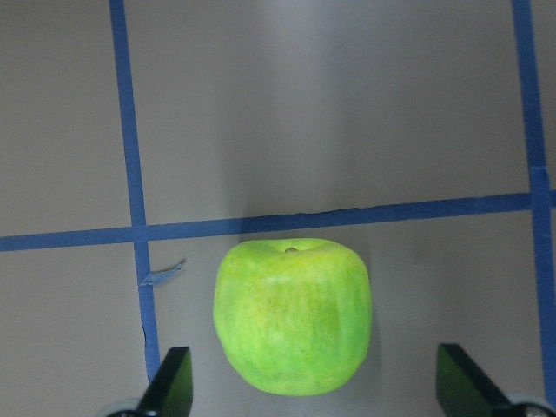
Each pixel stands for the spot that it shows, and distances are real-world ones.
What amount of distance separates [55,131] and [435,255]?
0.249 m

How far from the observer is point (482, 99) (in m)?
0.226

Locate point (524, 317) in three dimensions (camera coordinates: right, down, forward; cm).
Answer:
(13.8, 6.1, 22.8)

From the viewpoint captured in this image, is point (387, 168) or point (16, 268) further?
point (16, 268)

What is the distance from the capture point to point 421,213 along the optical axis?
23.3 centimetres

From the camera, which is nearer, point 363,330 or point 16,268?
point 363,330

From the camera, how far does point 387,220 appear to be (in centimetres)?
23.6

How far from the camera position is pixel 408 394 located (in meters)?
0.239

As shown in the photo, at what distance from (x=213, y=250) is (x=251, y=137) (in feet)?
0.241

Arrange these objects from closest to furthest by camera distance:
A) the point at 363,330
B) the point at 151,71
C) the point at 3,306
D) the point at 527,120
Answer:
the point at 363,330 → the point at 527,120 → the point at 151,71 → the point at 3,306

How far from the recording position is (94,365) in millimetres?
264

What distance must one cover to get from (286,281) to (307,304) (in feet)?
0.043

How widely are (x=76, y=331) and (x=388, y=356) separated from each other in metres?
0.200

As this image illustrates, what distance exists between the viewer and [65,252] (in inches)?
10.35

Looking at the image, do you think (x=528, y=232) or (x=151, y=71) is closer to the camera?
(x=528, y=232)

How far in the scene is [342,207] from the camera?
23.9 centimetres

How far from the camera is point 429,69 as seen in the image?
0.752ft

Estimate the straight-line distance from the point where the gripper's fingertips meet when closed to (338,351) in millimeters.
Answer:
19

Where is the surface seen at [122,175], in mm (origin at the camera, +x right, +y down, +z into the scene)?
(-100, -22, 255)

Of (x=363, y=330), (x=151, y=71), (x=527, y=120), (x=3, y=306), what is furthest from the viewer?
(x=3, y=306)

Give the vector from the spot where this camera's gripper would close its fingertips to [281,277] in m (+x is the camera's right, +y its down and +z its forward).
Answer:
(-0.012, -0.028, 0.014)

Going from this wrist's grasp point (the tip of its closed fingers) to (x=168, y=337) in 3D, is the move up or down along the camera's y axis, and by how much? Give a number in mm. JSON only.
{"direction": "down", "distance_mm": 24}

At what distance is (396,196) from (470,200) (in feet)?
0.134

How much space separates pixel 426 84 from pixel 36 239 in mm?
262

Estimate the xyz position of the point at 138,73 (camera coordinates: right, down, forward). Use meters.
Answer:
(-0.088, -0.085, 0.251)

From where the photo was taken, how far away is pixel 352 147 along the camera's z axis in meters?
0.237

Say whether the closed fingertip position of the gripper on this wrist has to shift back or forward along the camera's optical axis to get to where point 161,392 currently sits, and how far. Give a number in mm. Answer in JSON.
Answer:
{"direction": "back", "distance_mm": 44}
